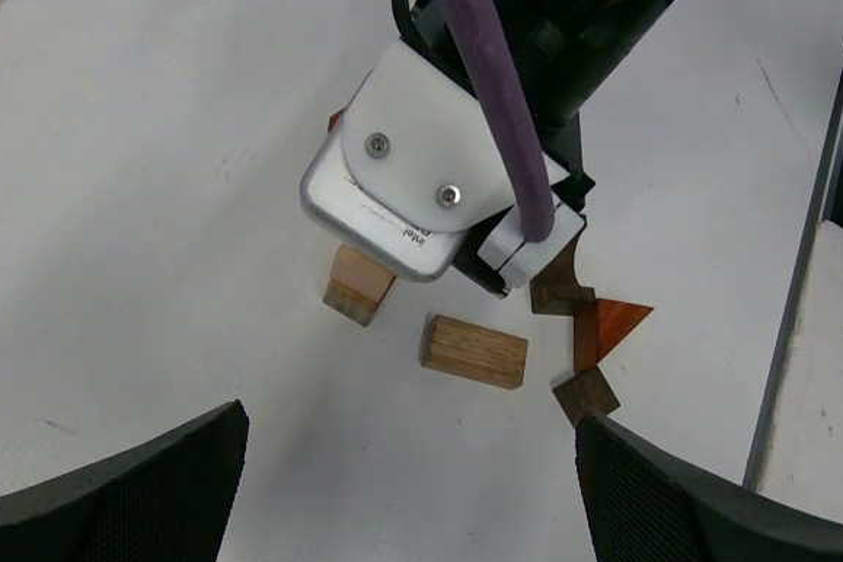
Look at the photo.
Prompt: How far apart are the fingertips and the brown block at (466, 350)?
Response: 18.6cm

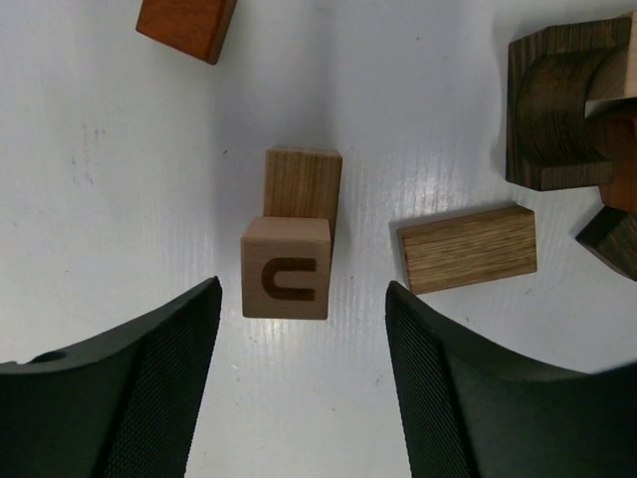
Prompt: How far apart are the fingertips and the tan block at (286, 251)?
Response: 2.5cm

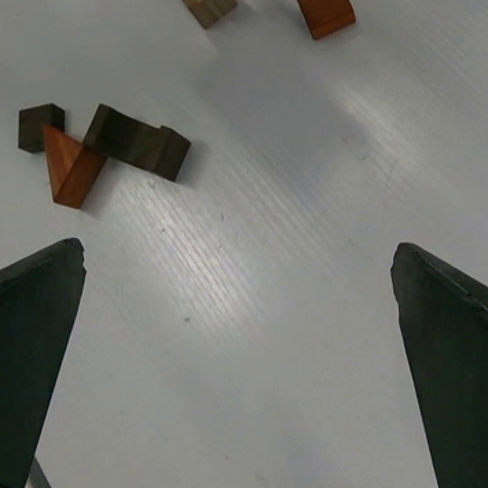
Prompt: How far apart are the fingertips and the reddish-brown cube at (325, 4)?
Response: 24.0cm

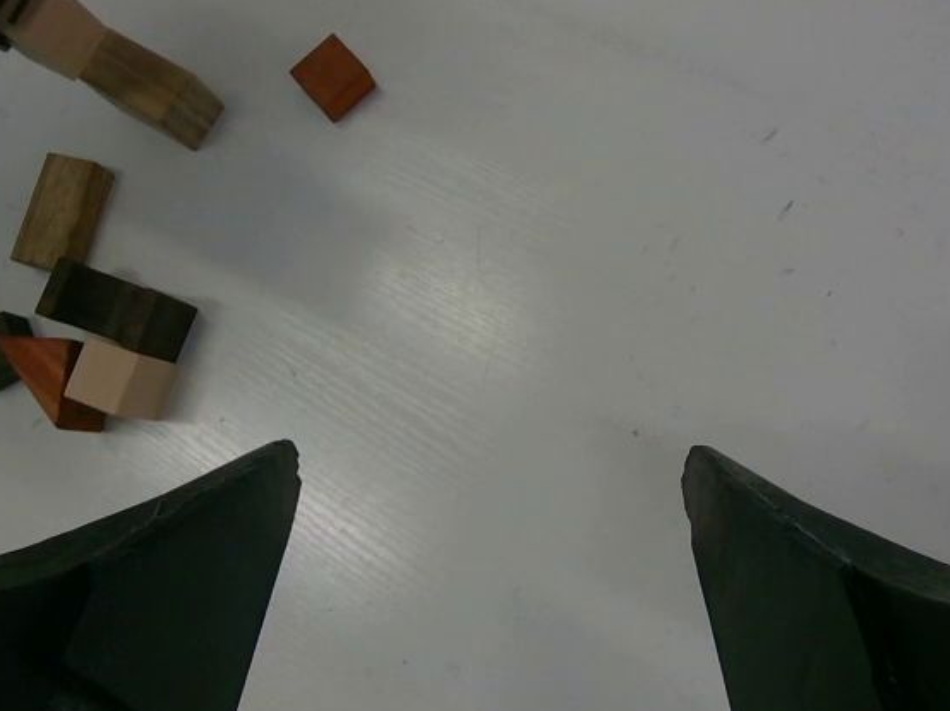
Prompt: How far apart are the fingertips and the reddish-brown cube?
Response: 25.7cm

